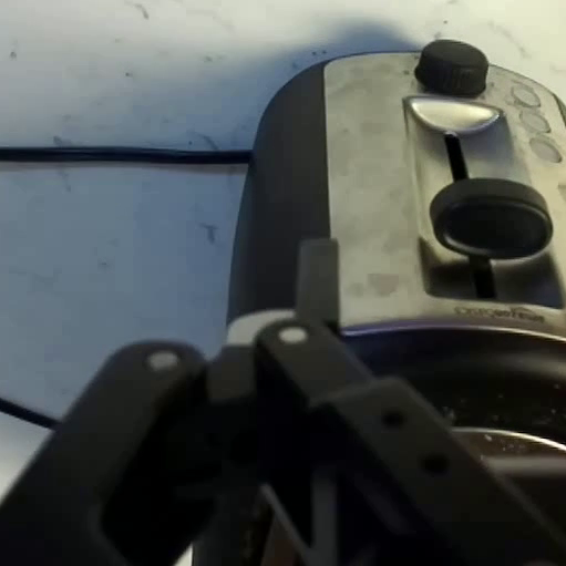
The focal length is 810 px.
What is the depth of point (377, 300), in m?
0.226
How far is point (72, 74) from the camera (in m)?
0.365
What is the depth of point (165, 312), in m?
0.450
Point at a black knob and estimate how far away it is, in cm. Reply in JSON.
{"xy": [451, 71], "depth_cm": 31.4}
